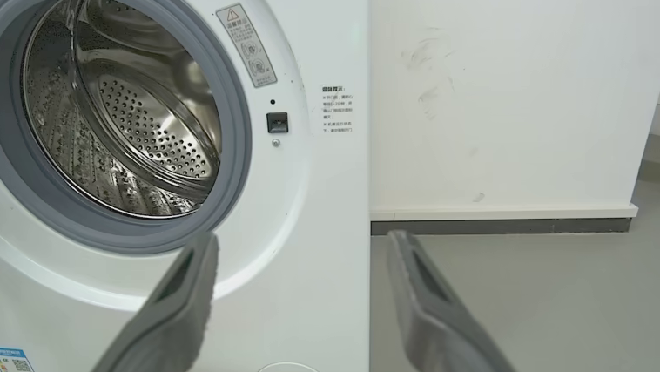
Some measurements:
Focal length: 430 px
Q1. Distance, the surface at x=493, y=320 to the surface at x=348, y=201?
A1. Estimated: 0.545 m.

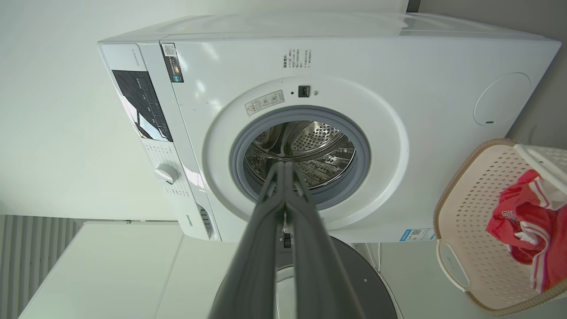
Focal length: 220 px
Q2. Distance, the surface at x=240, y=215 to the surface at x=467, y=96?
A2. Estimated: 0.602 m.

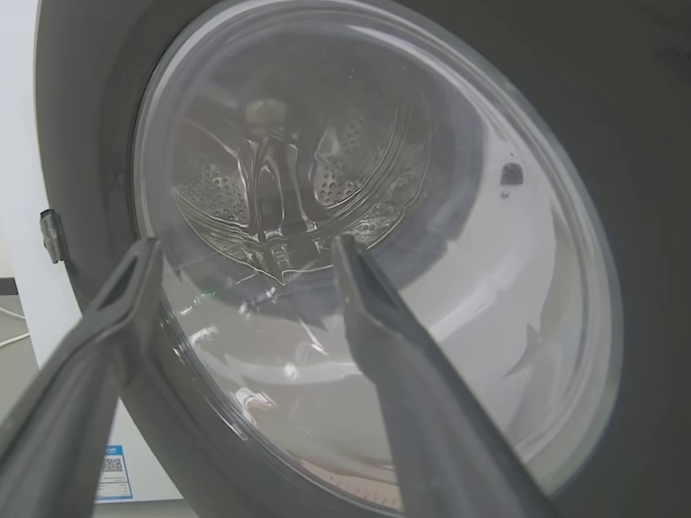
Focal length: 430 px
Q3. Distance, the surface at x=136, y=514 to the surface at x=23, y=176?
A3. Estimated: 0.498 m.

